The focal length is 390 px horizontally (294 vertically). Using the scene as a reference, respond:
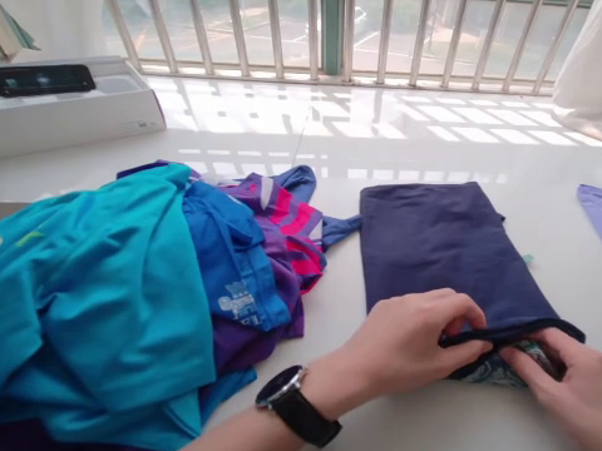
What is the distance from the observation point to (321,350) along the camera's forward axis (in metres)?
0.41

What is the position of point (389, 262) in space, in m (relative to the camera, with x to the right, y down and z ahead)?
(0.105, 0.057, 0.461)

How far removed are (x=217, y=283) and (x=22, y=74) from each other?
2.800 feet

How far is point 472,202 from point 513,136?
47.2 centimetres

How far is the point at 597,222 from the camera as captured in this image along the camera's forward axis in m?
0.48

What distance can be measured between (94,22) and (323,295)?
105.2cm

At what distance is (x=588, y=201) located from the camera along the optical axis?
20.27 inches

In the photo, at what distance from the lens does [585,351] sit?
0.30 m

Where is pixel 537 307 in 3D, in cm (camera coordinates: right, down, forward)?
(25.4, 11.9, 40.0)

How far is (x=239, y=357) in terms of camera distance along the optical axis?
39.0cm

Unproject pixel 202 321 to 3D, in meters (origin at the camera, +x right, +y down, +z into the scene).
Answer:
(-0.075, 0.100, 0.379)

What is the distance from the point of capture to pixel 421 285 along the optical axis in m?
0.43

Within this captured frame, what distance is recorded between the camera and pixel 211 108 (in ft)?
4.22

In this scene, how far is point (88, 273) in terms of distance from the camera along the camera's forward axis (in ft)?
1.25

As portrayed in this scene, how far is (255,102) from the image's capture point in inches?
49.13
